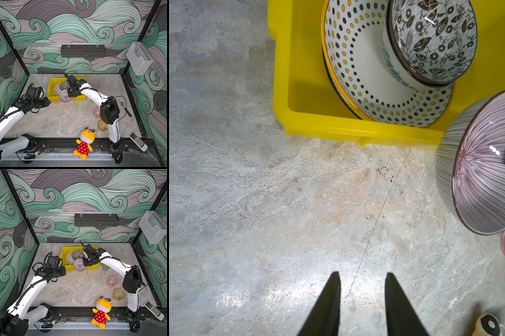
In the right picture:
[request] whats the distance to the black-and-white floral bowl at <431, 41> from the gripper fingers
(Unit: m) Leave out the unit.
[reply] 0.293
